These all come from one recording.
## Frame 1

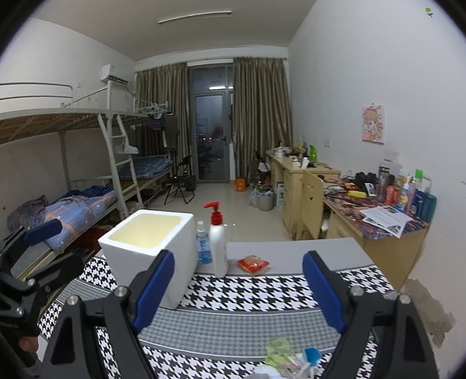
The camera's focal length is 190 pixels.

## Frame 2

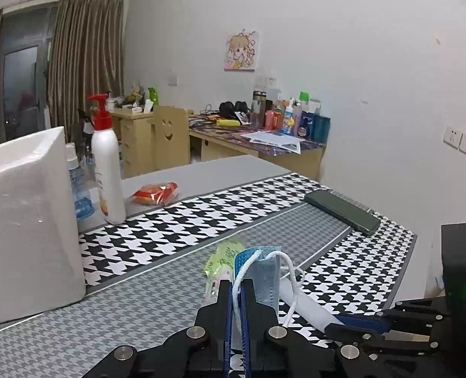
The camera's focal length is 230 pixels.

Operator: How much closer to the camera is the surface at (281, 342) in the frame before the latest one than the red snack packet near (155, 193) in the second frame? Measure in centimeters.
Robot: 17.2 centimetres
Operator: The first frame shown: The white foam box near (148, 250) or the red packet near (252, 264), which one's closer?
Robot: the white foam box
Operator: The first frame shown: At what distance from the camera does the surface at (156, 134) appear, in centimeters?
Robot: 376.8 centimetres
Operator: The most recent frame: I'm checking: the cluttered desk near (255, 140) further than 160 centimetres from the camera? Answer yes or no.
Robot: no
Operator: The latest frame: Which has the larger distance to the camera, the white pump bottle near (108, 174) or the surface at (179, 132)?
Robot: the surface at (179, 132)
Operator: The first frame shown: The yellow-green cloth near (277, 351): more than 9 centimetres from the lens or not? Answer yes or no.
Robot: yes
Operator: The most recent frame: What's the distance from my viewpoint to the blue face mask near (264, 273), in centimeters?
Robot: 12.7 centimetres
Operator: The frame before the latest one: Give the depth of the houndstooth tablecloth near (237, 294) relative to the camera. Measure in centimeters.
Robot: 39.7 centimetres
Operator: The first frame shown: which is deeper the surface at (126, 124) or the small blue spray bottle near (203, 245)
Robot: the surface at (126, 124)
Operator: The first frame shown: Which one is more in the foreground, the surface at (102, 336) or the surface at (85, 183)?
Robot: the surface at (102, 336)
